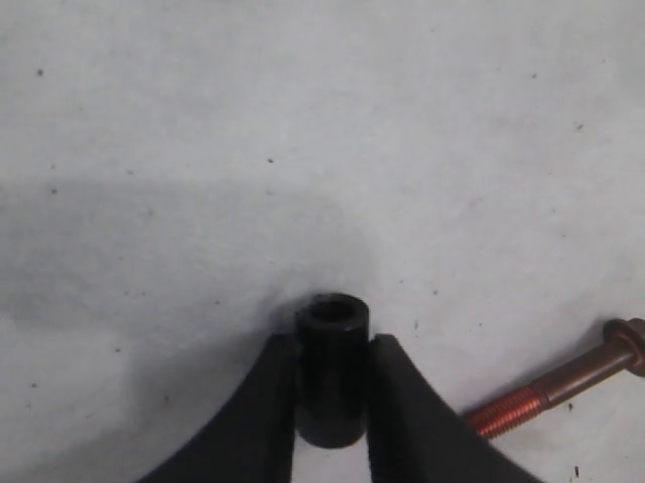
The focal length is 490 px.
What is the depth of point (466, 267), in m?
0.136
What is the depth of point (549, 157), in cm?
13.3
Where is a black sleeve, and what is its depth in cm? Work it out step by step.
Pixel: (332, 382)
Edge pixels: (332, 293), (332, 448)
Size in pixels = 448 - 293 = 155 px
Actual size: about 3.5 cm
Distance = focal length * actual size / size in pixels = 490 * 3.5 / 155 = 11.1 cm
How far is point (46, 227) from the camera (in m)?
0.095
